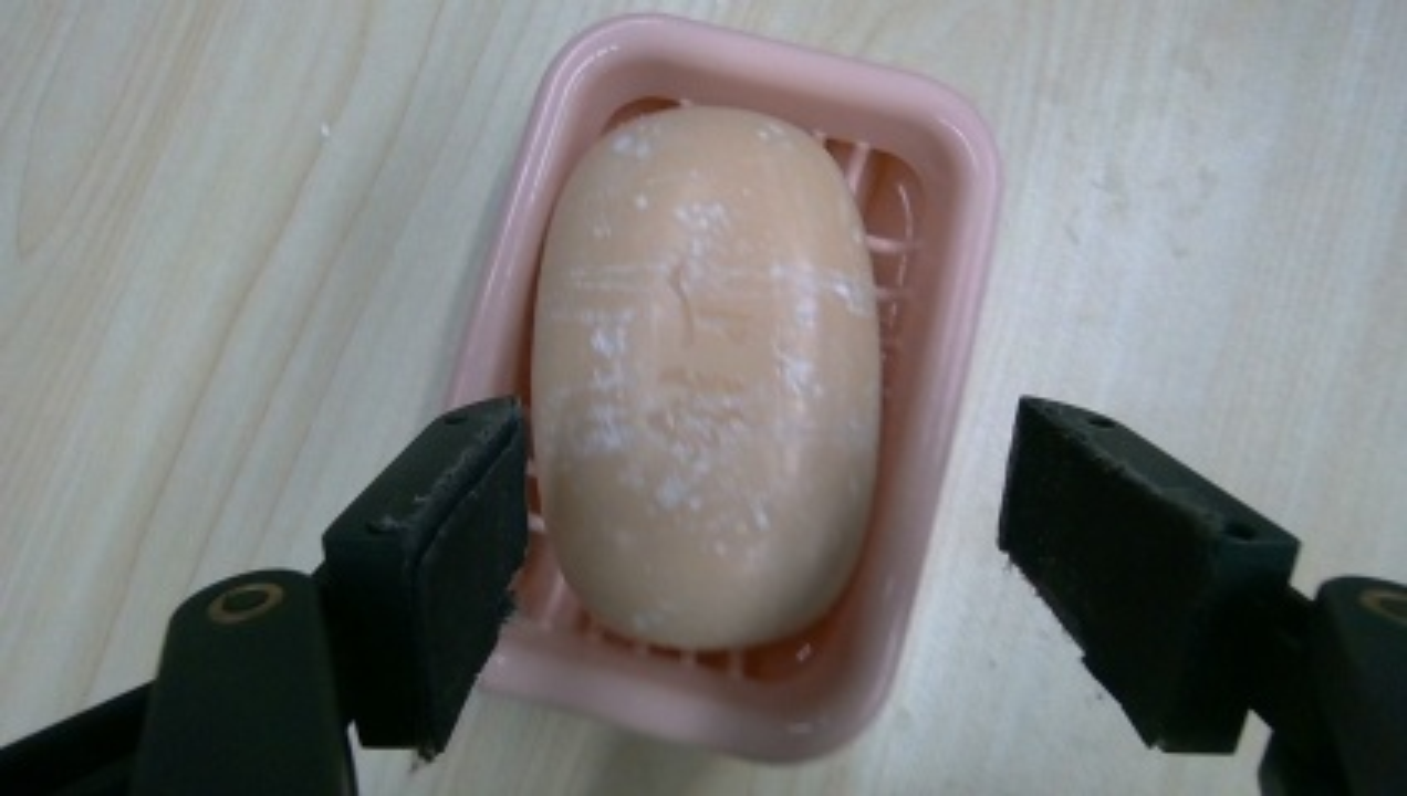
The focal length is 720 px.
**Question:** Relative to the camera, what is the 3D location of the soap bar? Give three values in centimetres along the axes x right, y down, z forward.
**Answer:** (0.0, -1.1, 11.0)

